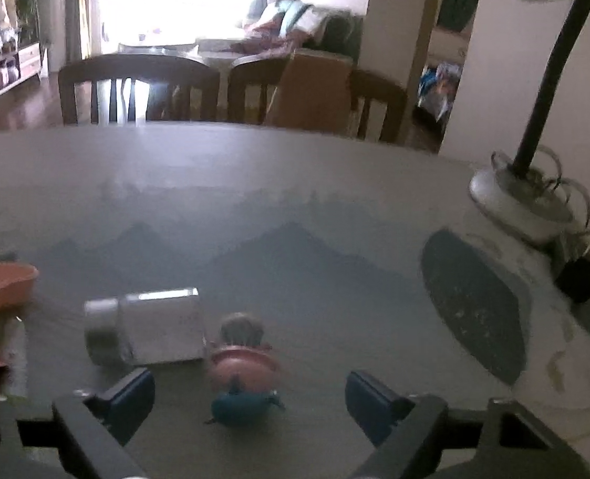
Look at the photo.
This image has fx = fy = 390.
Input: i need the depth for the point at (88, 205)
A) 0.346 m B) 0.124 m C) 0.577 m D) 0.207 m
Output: A) 0.346 m
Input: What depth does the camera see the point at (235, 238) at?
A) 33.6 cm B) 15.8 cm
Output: A) 33.6 cm
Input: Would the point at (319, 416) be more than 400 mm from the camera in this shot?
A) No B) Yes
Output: A) No
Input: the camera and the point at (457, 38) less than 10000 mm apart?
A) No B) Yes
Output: B) Yes
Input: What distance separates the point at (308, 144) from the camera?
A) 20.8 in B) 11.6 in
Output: A) 20.8 in
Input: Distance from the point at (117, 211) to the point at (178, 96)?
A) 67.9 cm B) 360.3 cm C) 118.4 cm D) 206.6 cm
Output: A) 67.9 cm
